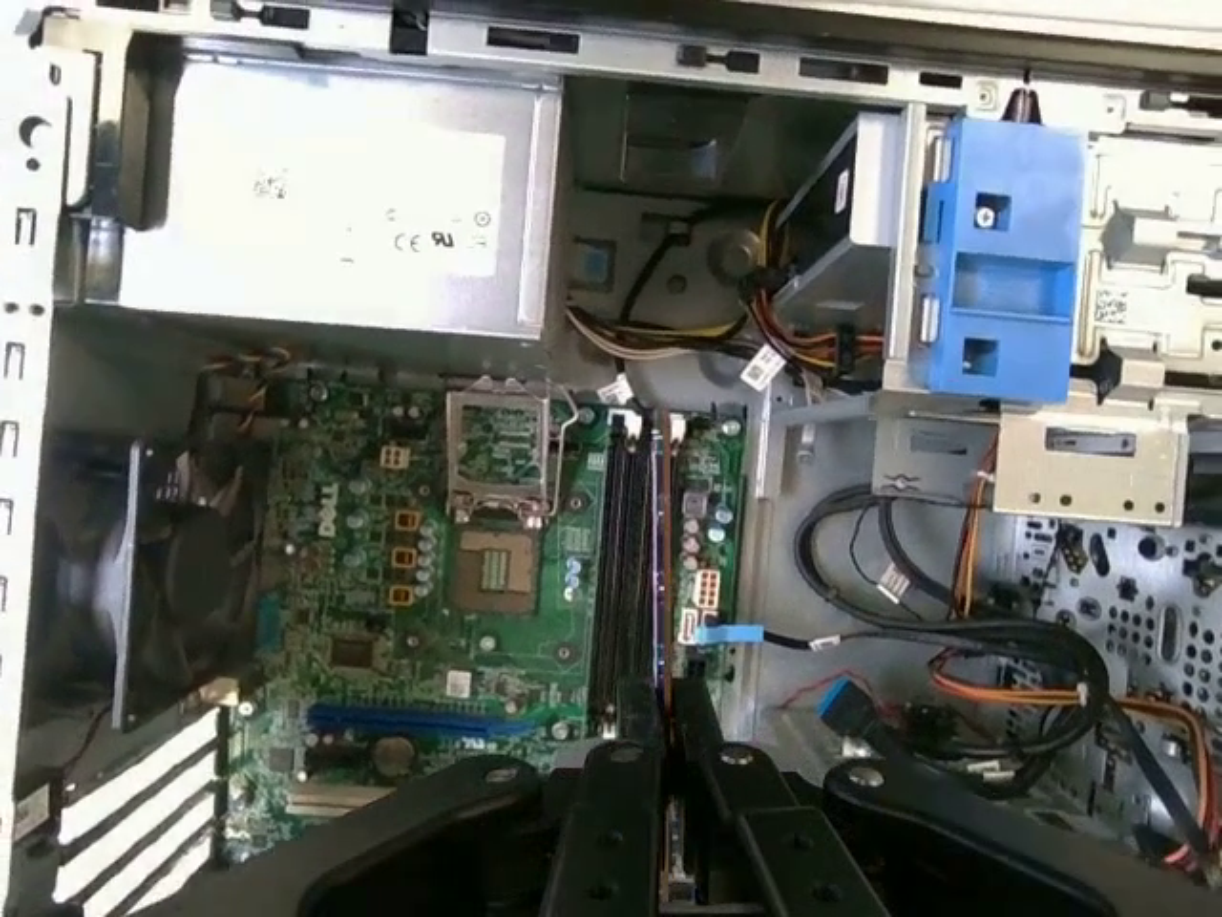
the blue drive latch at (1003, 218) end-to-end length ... 8.1cm
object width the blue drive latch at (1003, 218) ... 4.3cm
